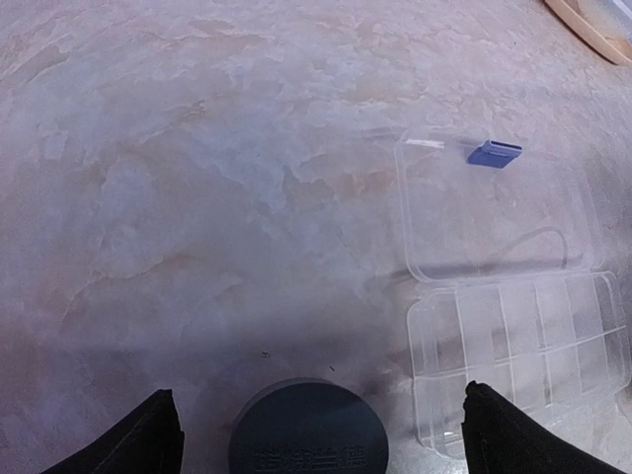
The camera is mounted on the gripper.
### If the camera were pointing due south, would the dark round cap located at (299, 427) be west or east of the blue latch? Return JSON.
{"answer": "east"}

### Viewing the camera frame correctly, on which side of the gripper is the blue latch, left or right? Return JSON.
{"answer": "right"}

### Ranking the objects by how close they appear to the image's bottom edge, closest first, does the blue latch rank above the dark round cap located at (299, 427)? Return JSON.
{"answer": "no"}

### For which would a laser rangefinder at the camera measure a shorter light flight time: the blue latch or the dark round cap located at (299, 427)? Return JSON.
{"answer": "the dark round cap"}

